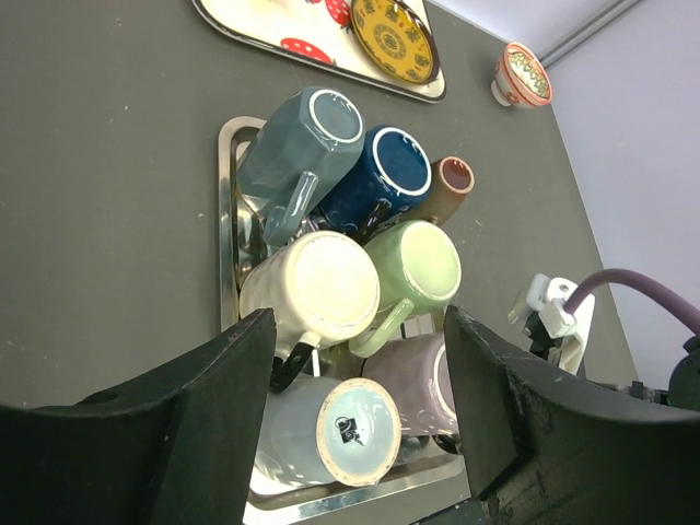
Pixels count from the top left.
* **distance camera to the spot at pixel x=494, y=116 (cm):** 69.8
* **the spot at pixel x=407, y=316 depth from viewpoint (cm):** 36.3
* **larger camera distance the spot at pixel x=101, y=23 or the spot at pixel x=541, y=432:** spot at pixel x=101, y=23
